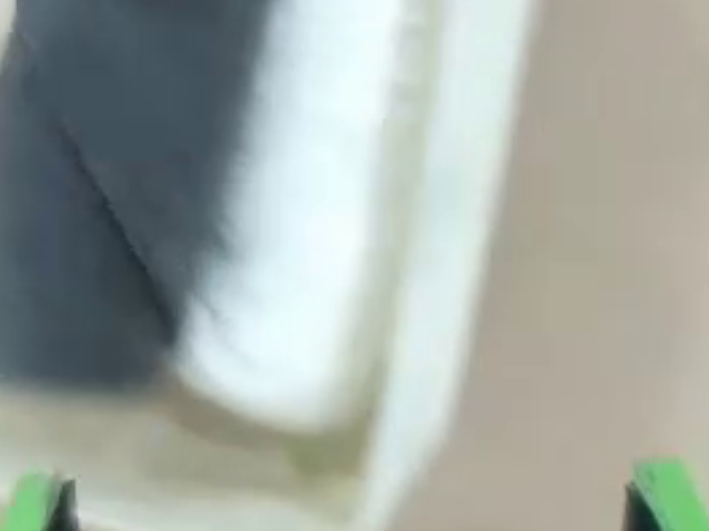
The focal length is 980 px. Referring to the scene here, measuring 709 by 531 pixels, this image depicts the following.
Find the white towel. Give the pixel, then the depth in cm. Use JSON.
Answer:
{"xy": [319, 136], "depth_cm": 30.9}

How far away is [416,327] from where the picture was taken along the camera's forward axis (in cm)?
29.2

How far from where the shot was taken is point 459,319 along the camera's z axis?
373 millimetres

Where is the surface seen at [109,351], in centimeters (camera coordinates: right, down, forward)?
(-8.9, 3.2, 34.8)

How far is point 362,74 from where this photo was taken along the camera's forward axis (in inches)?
11.98

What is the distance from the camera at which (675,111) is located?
35.9 cm

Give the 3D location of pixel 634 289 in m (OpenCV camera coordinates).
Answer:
(0.110, 0.010, 0.372)

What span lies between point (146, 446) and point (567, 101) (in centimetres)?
20.9

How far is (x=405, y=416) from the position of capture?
11.93 inches

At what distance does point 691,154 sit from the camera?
1.181 ft

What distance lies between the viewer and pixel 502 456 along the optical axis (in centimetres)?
39.2

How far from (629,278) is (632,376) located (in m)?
0.039

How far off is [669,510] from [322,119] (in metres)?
0.210

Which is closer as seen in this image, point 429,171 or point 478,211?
point 429,171

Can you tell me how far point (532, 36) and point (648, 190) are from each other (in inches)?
2.93

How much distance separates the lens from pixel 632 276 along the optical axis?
371 millimetres
